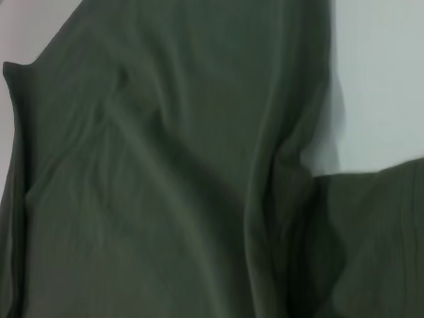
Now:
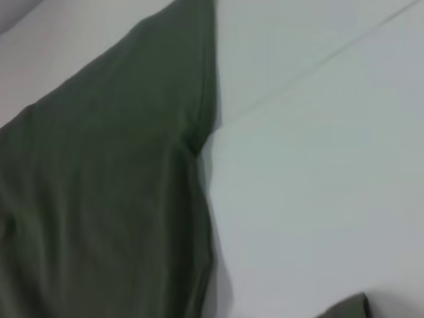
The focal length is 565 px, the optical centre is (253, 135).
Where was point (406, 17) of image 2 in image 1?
out of view
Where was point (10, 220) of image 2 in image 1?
[121, 68]
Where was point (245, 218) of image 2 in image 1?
out of view
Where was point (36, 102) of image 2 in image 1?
out of view
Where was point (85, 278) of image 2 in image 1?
[211, 102]
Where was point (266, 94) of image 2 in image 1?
out of view
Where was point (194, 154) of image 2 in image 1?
out of view
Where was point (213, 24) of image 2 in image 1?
out of view
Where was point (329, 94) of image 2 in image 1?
out of view
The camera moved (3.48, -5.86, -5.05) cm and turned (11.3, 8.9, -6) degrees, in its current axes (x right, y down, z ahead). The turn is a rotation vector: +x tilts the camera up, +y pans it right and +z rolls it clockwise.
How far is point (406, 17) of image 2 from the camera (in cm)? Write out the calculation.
Same point in image 1: out of view, so can't triangulate
Depth ≈ 37.3 cm
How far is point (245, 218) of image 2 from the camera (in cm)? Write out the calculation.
Same point in image 1: out of view, so can't triangulate
Depth ≈ 35.3 cm
